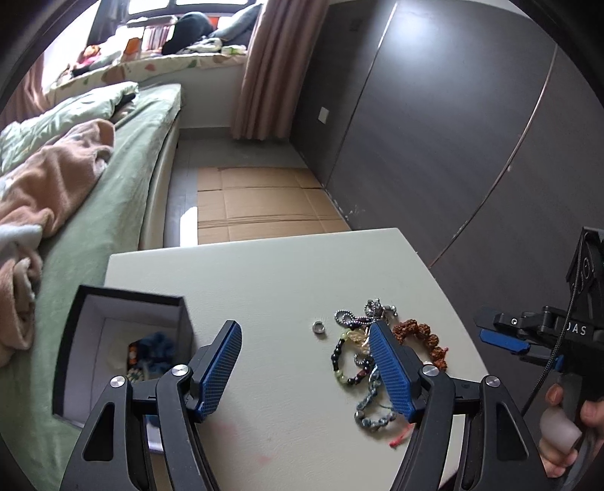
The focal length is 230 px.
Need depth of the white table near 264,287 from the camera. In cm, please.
24.7 centimetres or so.
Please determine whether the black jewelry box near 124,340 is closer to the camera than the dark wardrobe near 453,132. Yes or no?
Yes
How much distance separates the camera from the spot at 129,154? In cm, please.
Close to 36.4 centimetres.
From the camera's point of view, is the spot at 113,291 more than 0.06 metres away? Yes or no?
Yes
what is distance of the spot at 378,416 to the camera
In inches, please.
The camera is 7.1 inches from the spot at 378,416.
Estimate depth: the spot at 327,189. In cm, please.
That's 122.8 centimetres.
